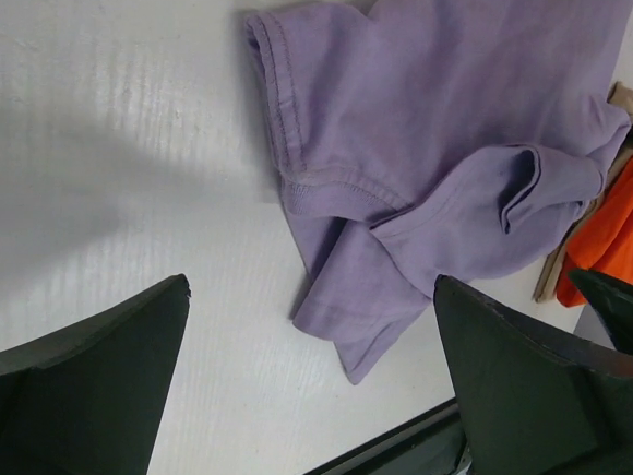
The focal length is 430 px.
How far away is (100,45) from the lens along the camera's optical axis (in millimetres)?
136

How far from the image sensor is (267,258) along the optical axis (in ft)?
0.705

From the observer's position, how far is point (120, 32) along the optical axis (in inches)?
5.45

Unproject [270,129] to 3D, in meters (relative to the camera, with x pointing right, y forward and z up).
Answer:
(-0.020, 0.186, 0.047)

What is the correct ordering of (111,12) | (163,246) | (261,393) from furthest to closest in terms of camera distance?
1. (261,393)
2. (163,246)
3. (111,12)

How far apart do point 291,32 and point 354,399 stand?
254mm

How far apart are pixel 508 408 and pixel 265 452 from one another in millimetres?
217

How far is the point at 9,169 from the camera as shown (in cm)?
13.1

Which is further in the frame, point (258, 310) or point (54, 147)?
point (258, 310)

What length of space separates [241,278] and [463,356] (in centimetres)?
11.9

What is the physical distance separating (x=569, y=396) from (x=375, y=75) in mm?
172

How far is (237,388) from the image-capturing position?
0.764ft

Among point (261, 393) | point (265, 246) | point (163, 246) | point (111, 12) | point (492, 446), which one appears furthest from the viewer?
point (261, 393)

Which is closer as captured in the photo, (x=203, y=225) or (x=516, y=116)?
(x=203, y=225)

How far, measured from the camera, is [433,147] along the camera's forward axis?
0.230 metres

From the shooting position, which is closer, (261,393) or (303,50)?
(303,50)

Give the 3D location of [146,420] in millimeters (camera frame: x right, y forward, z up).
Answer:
(-44, 111, -48)

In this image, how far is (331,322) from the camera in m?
0.244

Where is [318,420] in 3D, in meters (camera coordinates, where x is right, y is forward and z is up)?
(0.001, 0.298, -0.128)

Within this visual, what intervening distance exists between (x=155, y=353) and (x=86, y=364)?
35 millimetres

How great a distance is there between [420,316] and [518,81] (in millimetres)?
184

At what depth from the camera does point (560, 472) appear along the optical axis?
7.4cm

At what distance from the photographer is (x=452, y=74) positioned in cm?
23.2
